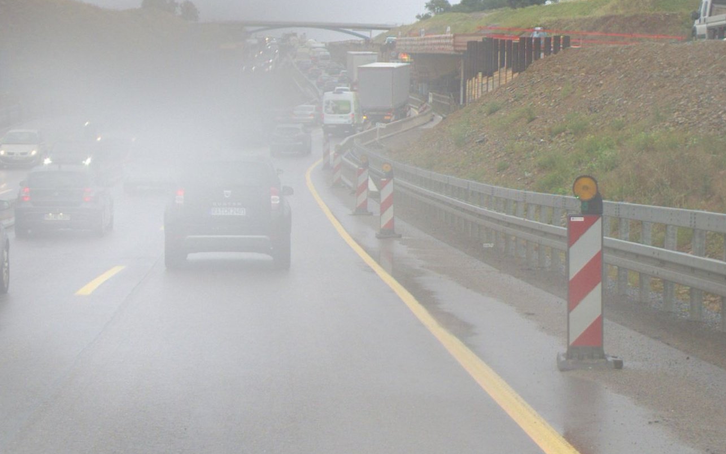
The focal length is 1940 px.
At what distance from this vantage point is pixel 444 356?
49.8ft

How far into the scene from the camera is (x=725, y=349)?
48.8ft

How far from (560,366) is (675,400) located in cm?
198

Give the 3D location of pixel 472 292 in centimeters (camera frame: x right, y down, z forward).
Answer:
(85, 51, 1517)

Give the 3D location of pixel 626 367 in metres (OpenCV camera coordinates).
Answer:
(2.03, 1.07, 15.00)

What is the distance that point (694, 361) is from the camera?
1503 centimetres

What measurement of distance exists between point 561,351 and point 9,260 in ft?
27.9

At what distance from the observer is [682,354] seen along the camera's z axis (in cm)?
1496

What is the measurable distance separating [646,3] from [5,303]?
734cm

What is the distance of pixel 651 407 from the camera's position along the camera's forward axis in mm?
12694

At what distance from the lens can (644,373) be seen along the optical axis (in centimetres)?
1493

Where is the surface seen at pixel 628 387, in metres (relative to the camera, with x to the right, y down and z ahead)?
(2.02, 1.21, 14.84)

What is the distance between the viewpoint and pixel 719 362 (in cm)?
1524

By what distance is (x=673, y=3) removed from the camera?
587 inches

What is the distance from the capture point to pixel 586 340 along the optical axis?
14.9m
